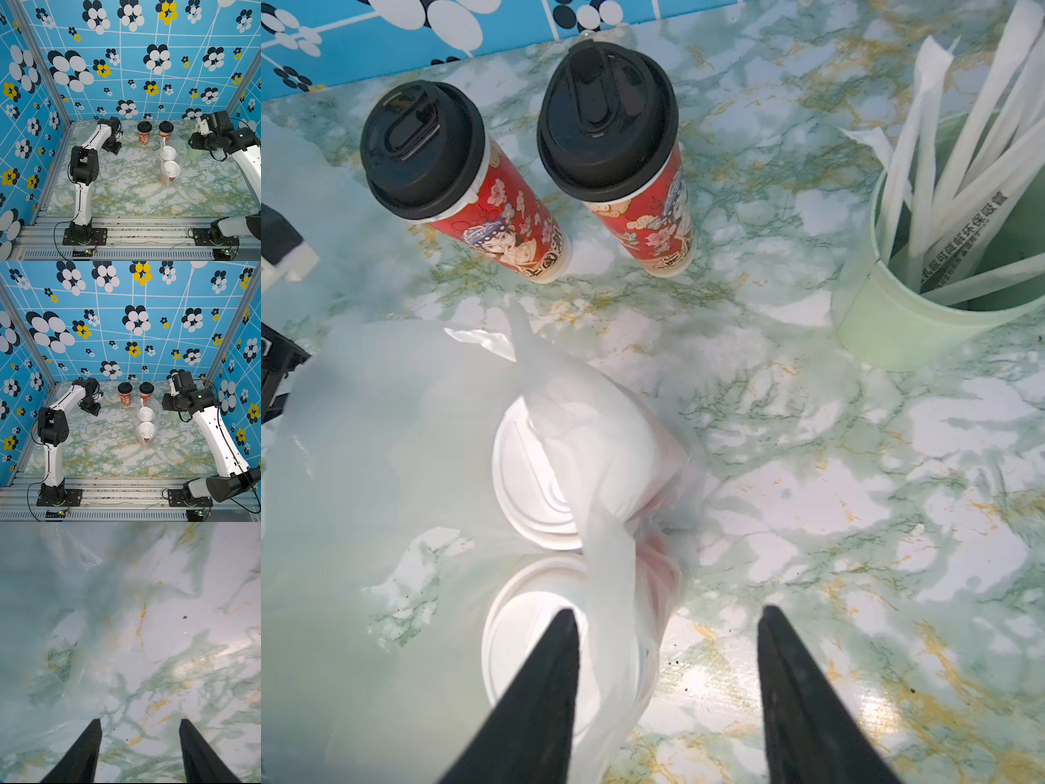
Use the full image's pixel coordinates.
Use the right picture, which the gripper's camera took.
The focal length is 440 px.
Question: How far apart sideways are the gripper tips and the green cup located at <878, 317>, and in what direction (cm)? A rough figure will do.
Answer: 14 centimetres right

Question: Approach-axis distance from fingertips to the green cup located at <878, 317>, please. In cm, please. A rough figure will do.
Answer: around 20 centimetres

